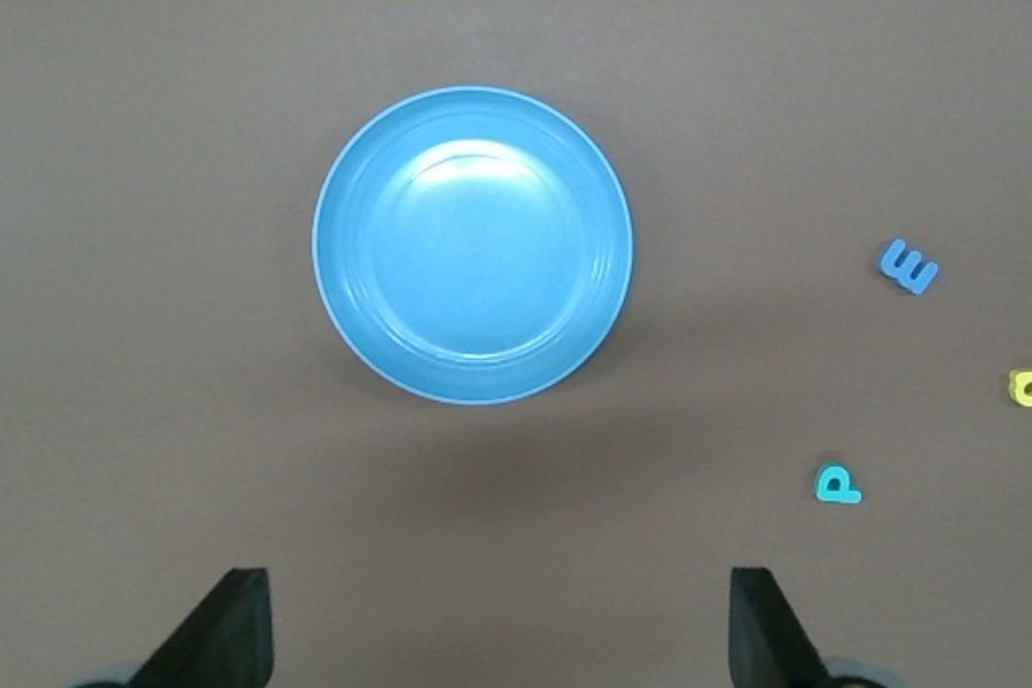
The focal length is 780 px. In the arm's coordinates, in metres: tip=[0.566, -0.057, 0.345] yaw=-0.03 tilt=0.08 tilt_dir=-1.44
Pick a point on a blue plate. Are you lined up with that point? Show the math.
Blue plate: at (475, 242)
Going straight down, the gripper lands at: (529, 301)
Error right in the image ≈ -0.033 m
Error up in the image ≈ 0.039 m
Image right, in the arm's axes = (cos(yaw), sin(yaw)) = (cos(-0.03), sin(-0.03)) = (1.000, -0.030)
Image up, in the arm's axes = (-sin(yaw), cos(yaw)) = (0.030, 1.000)
Move = error right * image right + error up * image up = -0.033 * (1.000, -0.030) + 0.039 * (0.030, 1.000) = (-0.032, 0.040) m
New position = tip + move = (0.566, -0.057) + (-0.032, 0.040) = (0.534, -0.017) m
Distance to move = sqrt((-0.032)^2 + 0.040^2) = 0.051 m
Lined up (within 0.02 m)? 0.051 >= 0.02, so no
